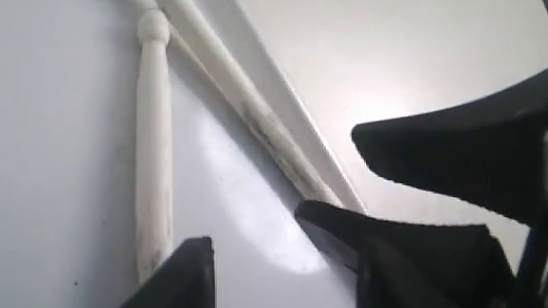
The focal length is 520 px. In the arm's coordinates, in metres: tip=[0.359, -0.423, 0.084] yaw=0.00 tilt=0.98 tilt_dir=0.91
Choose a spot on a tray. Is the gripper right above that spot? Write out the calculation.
Tray: pixel (41, 64)
Where the gripper would land: (97, 294)
Offset right in the image ≈ -0.032 m
Offset up in the image ≈ 0.082 m
Image right, in the arm's axes = (cos(yaw), sin(yaw)) = (cos(0.00), sin(0.00)) = (1.000, 0.000)
Image up, in the arm's axes = (-sin(yaw), cos(yaw)) = (0.000, 1.000)
Move = offset right · image right + offset up · image up = -0.032 · (1.000, 0.000) + 0.082 · (0.000, 1.000) = (-0.032, 0.082) m
New position = tip + move = (0.359, -0.423) + (-0.032, 0.082) = (0.327, -0.341) m
Length of the move = √((-0.032)² + 0.082²) = 0.088 m
Lined up (within 0.02 m)? 0.088 ≥ 0.02, so no
